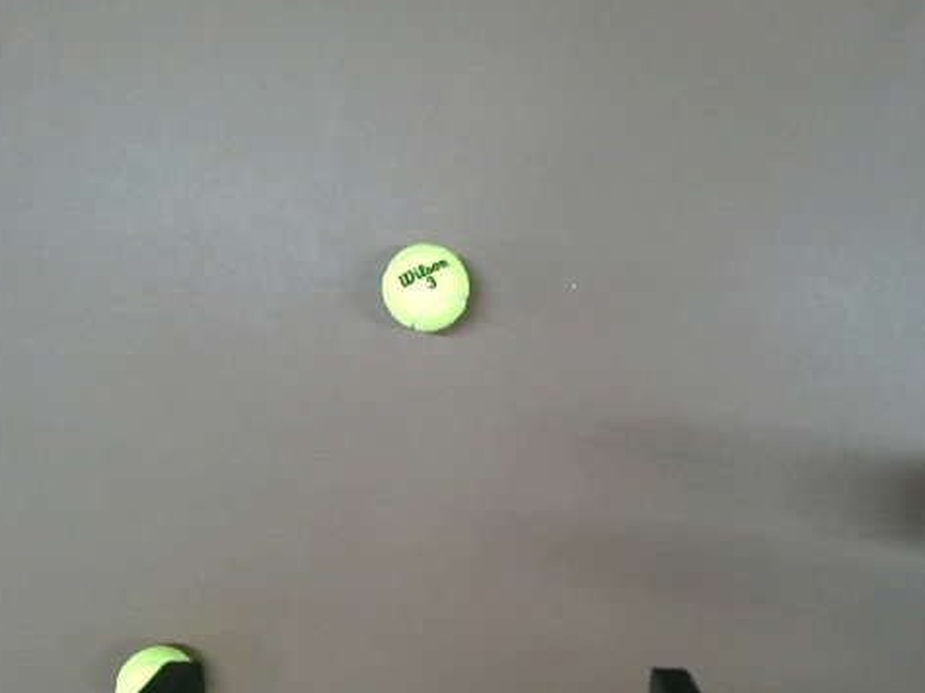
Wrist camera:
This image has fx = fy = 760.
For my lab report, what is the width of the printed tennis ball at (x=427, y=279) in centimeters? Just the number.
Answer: 6.7
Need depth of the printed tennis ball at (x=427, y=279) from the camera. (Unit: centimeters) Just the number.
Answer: 58.3
